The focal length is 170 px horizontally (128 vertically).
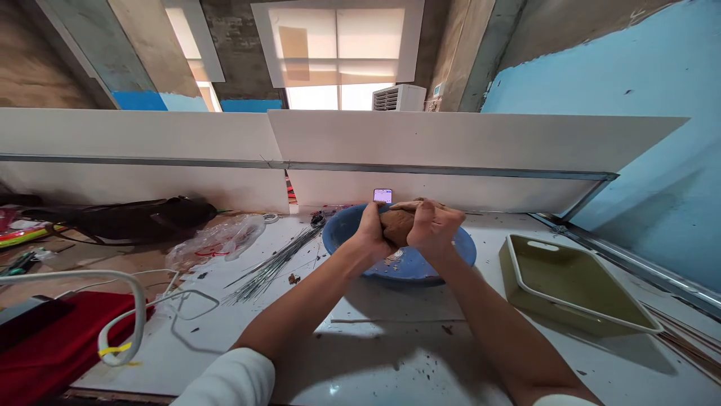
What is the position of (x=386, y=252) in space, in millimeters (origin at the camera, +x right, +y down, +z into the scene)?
(47, 105, 274)

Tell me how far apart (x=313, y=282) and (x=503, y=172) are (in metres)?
0.846

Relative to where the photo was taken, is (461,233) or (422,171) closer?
(461,233)

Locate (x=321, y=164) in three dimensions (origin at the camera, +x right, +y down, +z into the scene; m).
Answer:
(-0.134, -0.192, 0.663)

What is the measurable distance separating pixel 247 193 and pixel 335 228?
566 mm

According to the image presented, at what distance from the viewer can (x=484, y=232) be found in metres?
0.695

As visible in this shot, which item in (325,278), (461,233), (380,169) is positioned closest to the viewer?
(325,278)

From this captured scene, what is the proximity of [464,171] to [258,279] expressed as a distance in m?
0.835

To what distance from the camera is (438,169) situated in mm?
666

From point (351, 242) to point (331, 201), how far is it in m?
0.666

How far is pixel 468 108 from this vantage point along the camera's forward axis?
1764 mm

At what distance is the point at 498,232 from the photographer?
0.699 metres

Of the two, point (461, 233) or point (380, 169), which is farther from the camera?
point (380, 169)

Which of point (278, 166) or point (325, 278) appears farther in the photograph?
point (278, 166)

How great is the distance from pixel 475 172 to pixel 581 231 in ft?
2.279

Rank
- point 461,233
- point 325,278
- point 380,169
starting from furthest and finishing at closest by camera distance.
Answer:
point 380,169 > point 461,233 > point 325,278

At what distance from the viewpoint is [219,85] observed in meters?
3.658

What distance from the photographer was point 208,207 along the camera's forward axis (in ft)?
2.609

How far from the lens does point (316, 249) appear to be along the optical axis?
574 millimetres

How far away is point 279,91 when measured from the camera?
360.0cm

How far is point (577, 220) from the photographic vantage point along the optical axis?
82.2 cm

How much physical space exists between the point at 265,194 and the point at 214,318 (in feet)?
1.872

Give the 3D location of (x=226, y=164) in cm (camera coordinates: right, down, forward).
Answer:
(-50.4, -19.6, 67.4)
